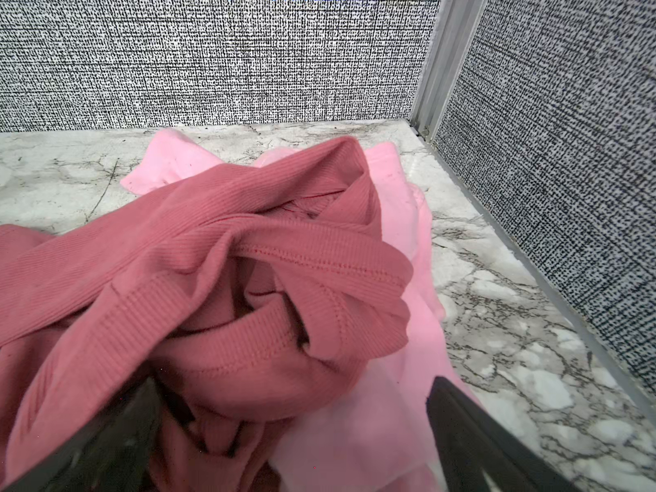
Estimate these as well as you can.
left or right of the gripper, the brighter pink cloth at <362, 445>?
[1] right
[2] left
1
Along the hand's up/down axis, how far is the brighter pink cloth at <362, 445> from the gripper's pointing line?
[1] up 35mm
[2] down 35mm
2
